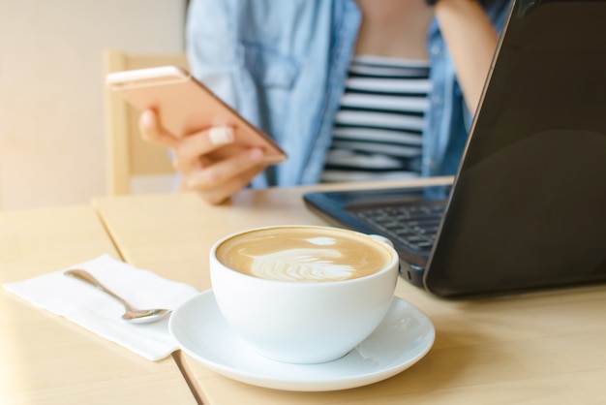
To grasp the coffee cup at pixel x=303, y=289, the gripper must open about 0.102 meters.
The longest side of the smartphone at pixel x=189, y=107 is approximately 0.174 meters.
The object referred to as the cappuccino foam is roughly 0.103 meters long.
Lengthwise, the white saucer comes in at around 0.143 meters.
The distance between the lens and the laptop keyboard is 0.860 meters.
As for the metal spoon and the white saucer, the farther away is the metal spoon.
